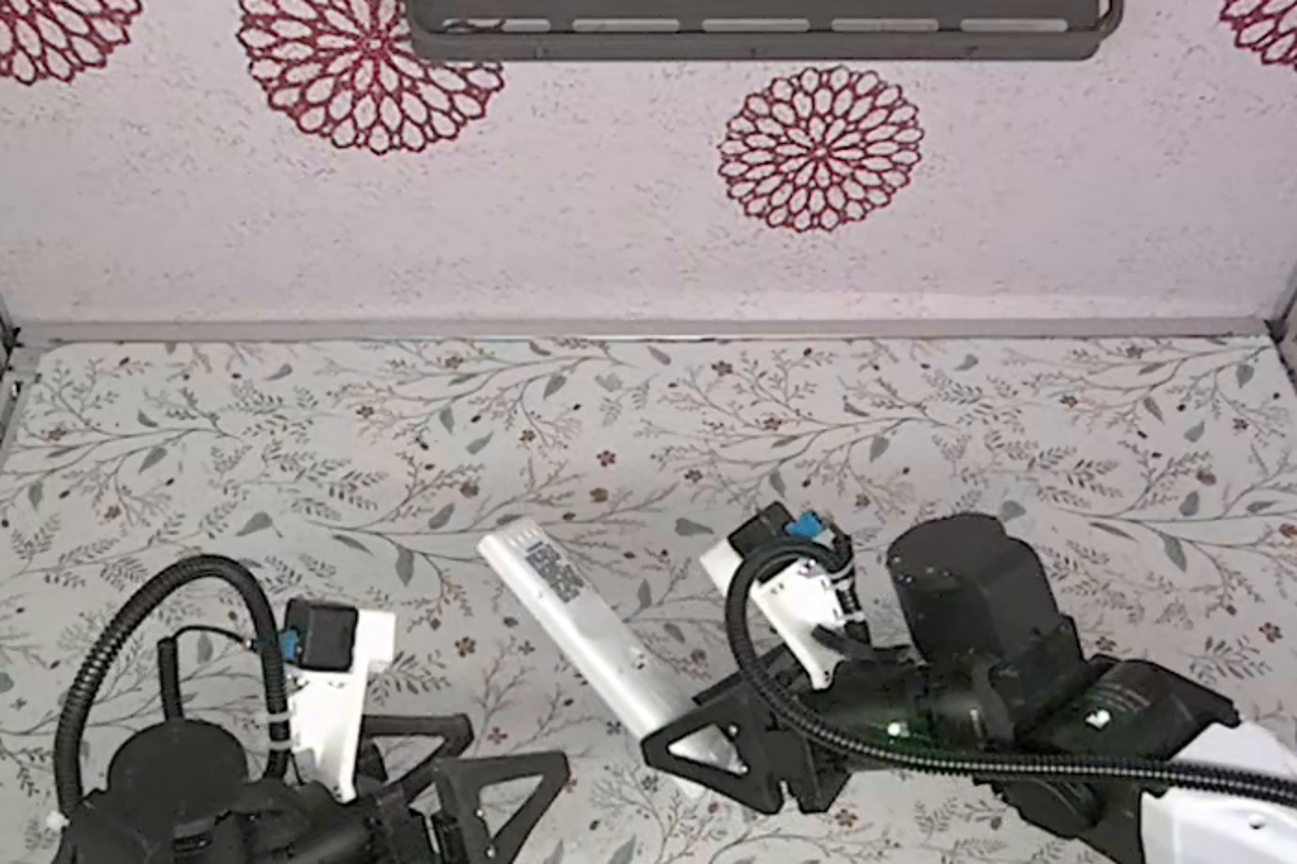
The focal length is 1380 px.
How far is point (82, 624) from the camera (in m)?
1.039
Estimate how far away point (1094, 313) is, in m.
1.279
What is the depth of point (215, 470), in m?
1.136
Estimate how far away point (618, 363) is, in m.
1.218
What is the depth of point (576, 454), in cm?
115.5
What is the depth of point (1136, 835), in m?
0.573
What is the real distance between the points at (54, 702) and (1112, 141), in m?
0.941
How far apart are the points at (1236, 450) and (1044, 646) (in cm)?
63.9
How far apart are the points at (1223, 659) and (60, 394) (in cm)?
96.7
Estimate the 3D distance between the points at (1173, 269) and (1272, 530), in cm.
27.0
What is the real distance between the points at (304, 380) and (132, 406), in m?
0.147
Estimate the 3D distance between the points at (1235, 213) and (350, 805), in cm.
95.2
